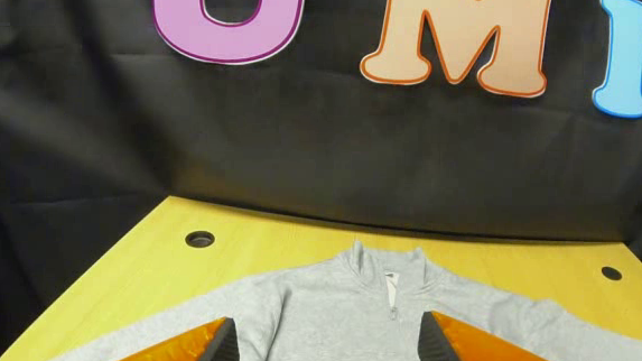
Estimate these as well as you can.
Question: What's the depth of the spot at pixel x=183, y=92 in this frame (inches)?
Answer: Depth: 22.7 in.

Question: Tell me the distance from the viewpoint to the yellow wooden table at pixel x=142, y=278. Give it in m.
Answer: Estimated at 0.463 m.

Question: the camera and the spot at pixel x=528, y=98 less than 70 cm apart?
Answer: yes

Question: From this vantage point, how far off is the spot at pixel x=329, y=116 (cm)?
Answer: I'd say 56.4 cm.

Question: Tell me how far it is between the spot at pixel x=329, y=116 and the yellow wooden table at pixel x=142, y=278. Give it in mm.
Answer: approx 406 mm

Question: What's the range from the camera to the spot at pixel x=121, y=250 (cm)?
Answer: Depth: 51.4 cm.

